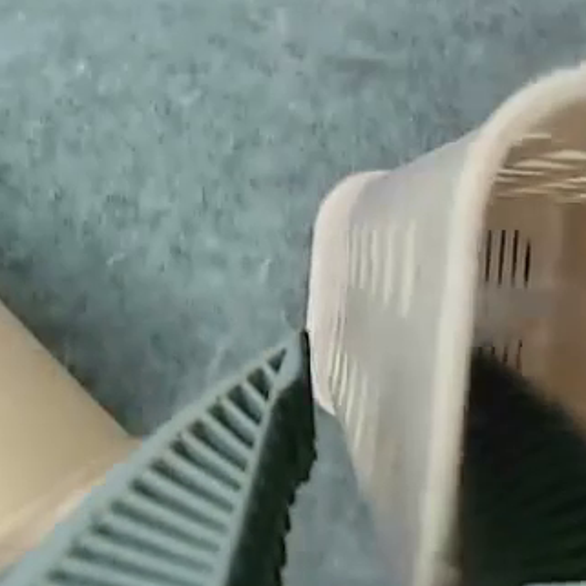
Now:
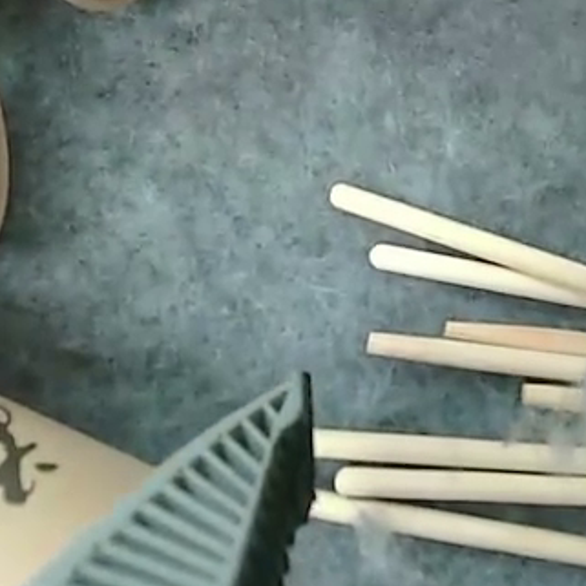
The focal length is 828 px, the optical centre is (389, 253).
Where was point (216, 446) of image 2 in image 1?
on the gripper
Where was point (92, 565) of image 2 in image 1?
on the gripper
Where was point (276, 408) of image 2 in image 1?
on the gripper
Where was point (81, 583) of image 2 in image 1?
on the gripper
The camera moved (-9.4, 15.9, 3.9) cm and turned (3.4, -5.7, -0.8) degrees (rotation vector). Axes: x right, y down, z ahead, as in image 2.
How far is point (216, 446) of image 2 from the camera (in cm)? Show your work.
Match in image 1: it moves with the camera, so can't triangulate
Depth ≈ 10.6 cm
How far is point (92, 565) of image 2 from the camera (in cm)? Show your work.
Match in image 1: it moves with the camera, so can't triangulate
Depth ≈ 8.5 cm
